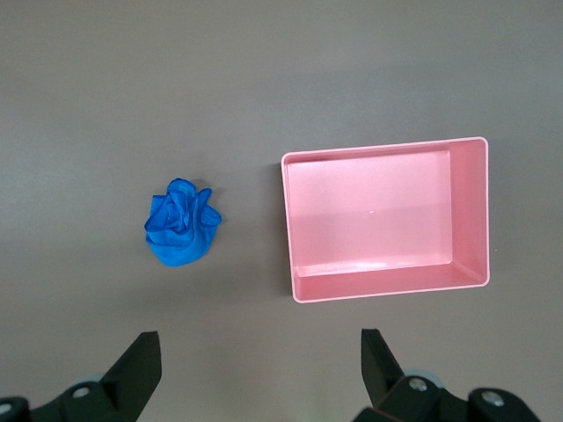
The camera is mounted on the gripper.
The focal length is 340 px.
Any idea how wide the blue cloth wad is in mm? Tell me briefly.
The blue cloth wad measures 122 mm across.
